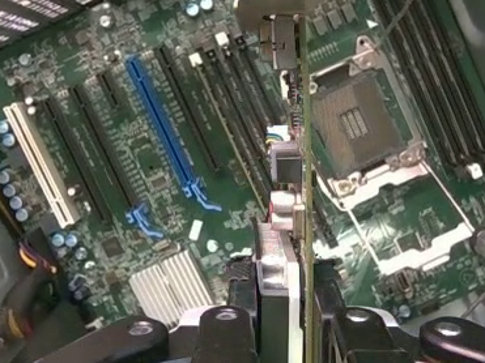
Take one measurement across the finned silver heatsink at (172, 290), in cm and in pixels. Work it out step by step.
Real size ≈ 4.5 cm
Edges: (140, 306), (201, 276)
Size in pixels = sqrt((201 - 140)^2 + (306 - 276)^2) = 68 px
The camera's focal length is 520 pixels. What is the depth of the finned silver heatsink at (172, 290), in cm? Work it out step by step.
Depth = focal length * real size / size in pixels = 520 * 4.5 / 68 = 34.4 cm
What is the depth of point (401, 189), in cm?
34.9
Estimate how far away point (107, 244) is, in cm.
34.2
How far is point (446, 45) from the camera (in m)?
0.342
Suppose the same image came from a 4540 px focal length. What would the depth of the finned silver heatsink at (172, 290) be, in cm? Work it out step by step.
Depth = focal length * real size / size in pixels = 4540 * 4.5 / 68 = 300.4 cm
